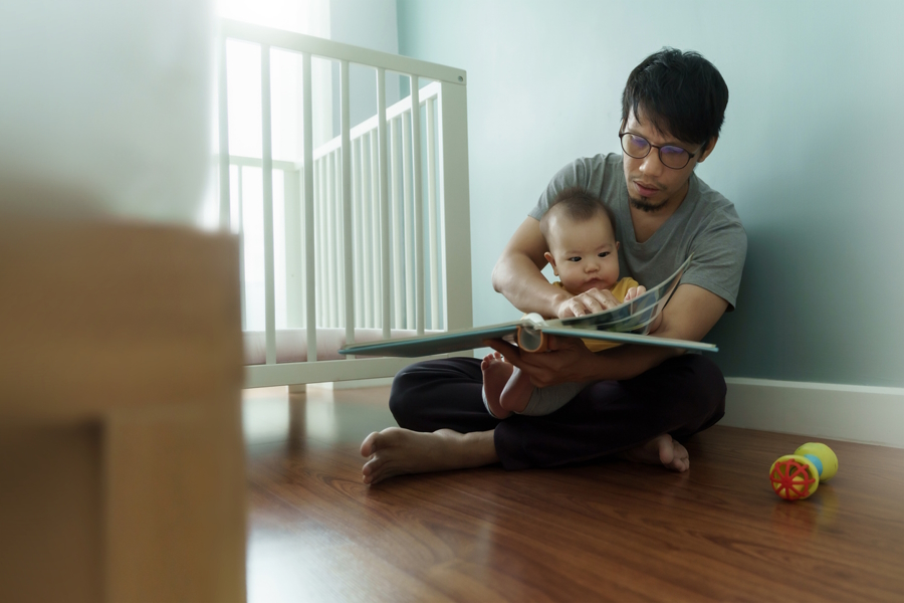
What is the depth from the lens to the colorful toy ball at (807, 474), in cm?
72.9
